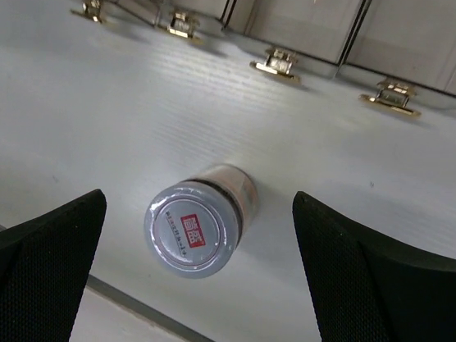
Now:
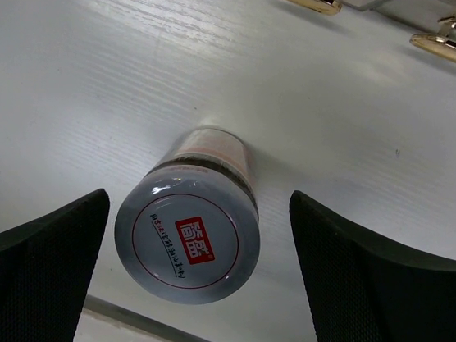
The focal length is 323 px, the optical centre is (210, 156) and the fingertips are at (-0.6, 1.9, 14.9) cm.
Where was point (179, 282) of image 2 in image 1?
[183, 260]
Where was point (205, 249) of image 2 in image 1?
[199, 237]
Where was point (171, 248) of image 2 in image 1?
[178, 236]
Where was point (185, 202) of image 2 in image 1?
[187, 204]
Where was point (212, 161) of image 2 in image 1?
[210, 182]
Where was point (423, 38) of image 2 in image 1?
[363, 98]
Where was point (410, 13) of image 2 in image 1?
[361, 79]
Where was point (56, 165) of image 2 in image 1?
[116, 191]
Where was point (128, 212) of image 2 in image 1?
[152, 210]
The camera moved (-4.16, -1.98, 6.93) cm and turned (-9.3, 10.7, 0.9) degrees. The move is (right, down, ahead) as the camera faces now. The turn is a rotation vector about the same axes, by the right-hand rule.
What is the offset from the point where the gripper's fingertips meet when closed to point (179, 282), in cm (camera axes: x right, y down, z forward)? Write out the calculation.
Match in image 1: (183, 260)
Lens distortion: small
Corrected for the turn = (183, 260) rotated by (9.3, -10.7, -0.9) degrees = (124, 208)
Shift in y = 208 - 282 = -74 px
Pixels from centre = 208 - 156 = 52 px
Depth = (focal length * move down - pixels from centre * move ahead) / shift = (323 * (-1.98) - 52 * 6.93) / (-74) = (-639.54 - 360.36) / (-74) = -999.9 / (-74) = 13.5 cm
Right of the camera = (x - centre x) * depth / focal length = (179 - 210) * 13.5 / 323 = -1.3 cm
Down from the camera = (y - centre y) * depth / focal length = (282 - 156) * 13.5 / 323 = 5.3 cm
Offset = (right, down, depth) - fingertips = (-1.3, 5.3, 13.5) - (-0.6, 1.9, 14.9) = (-0.7, 3.4, -1.4) cm
If I closed now, would that point be between the fingertips? maybe
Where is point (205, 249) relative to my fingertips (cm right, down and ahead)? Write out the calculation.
Match in image 1: (199, 237)
Lens distortion: small
Corrected for the turn = (199, 237) rotated by (9.3, -10.7, -0.9) degrees = (139, 185)
Shift in x = 139 - 205 = -66 px
Pixels from centre = 139 - 210 = -71 px
Depth = (focal length * move right - pixels from centre * move ahead) / shift = (323 * (-4.16) - (-71) * 6.93) / (-66) = (-1343.68 - (-492.03)) / (-66) = -851.65 / (-66) = 12.9 cm
Right of the camera = (x - centre x) * depth / focal length = (205 - 210) * 12.9 / 323 = -0.2 cm
Down from the camera = (y - centre y) * depth / focal length = (249 - 156) * 12.9 / 323 = 3.7 cm
Offset = (right, down, depth) - fingertips = (-0.2, 3.7, 12.9) - (-0.6, 1.9, 14.9) = (0.4, 1.8, -2.0) cm
If I closed now, would that point be between the fingertips? maybe
